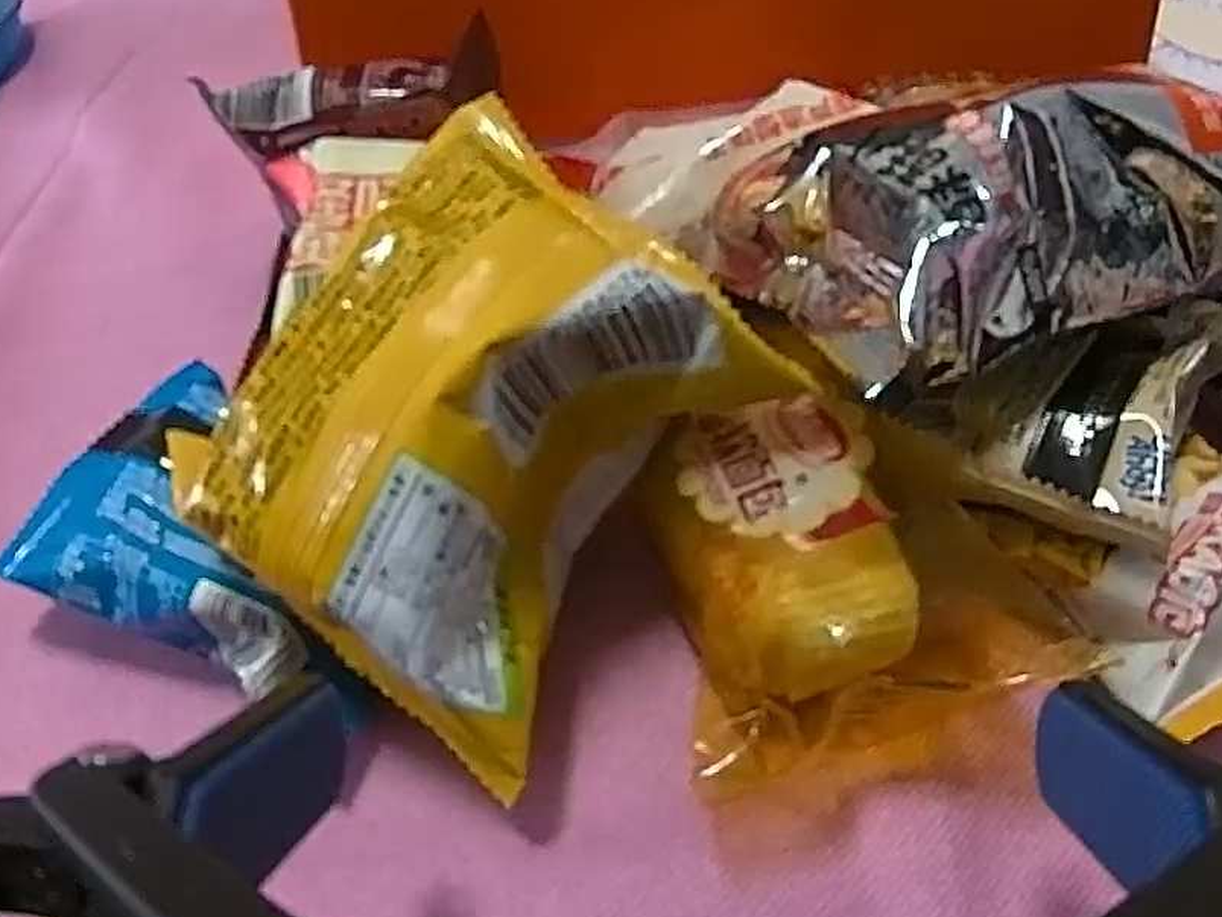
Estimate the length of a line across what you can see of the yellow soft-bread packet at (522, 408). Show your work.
Actual size ≈ 8.5 cm
Endpoints: (329, 641), (661, 243)
Size in pixels = sqrt((661 - 329)^2 + (641 - 243)^2) = 518 px
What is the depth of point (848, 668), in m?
0.18
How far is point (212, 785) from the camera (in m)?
0.10
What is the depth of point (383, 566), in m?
0.17
